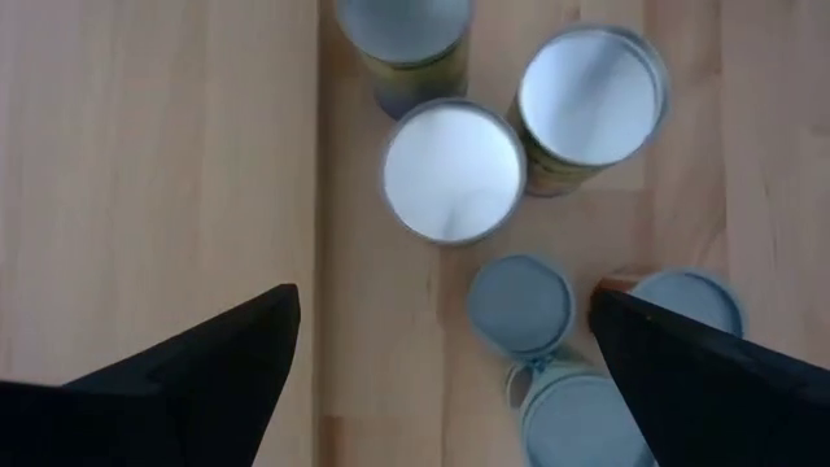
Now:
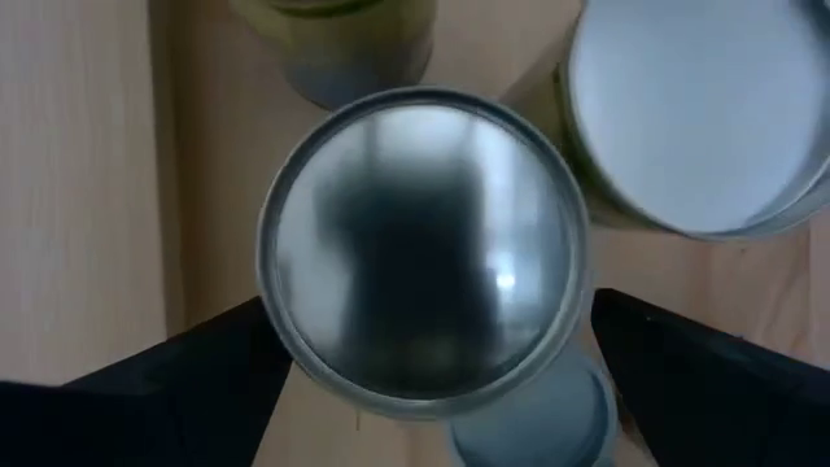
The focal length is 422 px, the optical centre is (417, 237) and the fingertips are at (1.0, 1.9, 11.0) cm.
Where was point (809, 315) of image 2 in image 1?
[728, 247]
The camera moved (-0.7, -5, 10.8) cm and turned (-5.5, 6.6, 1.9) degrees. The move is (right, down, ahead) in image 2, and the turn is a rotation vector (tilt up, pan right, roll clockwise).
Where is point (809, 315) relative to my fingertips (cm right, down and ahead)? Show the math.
Same point in image 1: (728, 247)
Lens distortion: small
With the camera's turn undone = (728, 247) rotated by (5.5, -6.6, -1.9) degrees = (659, 198)
Parallax in x = 659 - 809 = -150 px
Pixels from centre = 659 - 417 = 242 px
Depth = (focal length × move right - pixels from centre × move ahead) / parallax = (422 × (-0.7) - 242 × 10.8) / (-150) = (-295.4 - 2613.6) / (-150) = -2909 / (-150) = 19.4 cm
Right of the camera ≈ 18.3 cm
Down from the camera ≈ 3.6 cm
From the fingertips = (right, down, depth) - fingertips = (18.3, 3.6, 19.4) - (1.0, 1.9, 11.0) = (17.3, 1.7, 8.4) cm
Would the fingertips close on that exact spot? no
